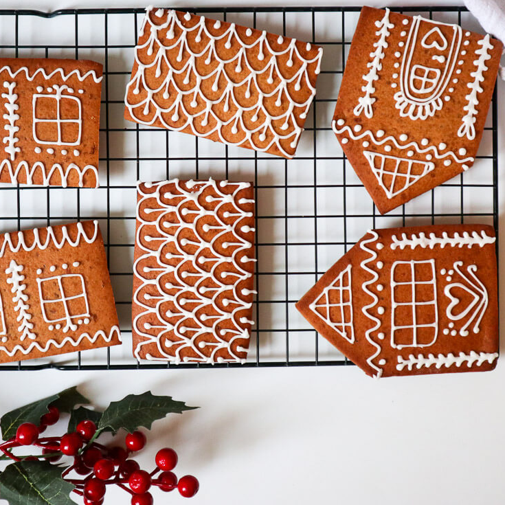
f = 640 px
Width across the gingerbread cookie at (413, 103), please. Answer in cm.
10.1 centimeters.
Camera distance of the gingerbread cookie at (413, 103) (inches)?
17.5 inches.
